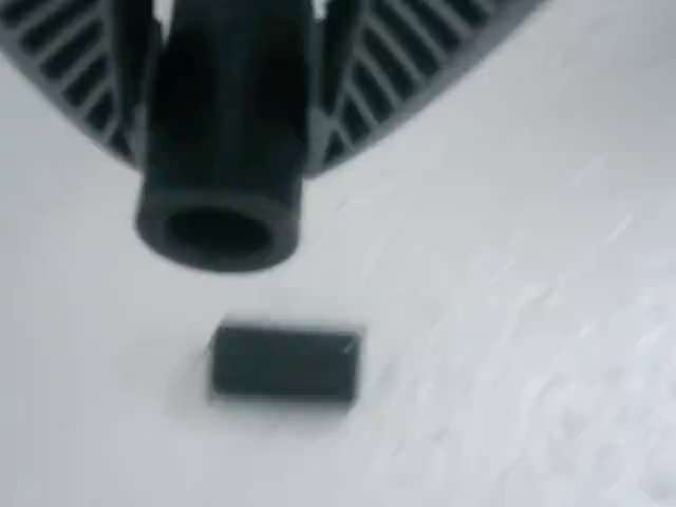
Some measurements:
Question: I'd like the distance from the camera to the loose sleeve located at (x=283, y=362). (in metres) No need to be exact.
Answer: 0.25 metres

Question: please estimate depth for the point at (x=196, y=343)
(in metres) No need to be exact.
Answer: 0.25 metres

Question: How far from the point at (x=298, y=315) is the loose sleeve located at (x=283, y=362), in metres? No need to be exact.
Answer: 0.03 metres

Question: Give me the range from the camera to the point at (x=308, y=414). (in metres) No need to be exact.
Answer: 0.26 metres

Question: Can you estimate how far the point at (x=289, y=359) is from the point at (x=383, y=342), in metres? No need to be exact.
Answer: 0.05 metres

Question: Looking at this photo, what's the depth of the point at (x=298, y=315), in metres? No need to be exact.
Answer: 0.25 metres

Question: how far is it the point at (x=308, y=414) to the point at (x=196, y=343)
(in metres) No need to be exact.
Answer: 0.07 metres

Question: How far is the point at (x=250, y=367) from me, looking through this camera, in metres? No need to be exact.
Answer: 0.25 metres

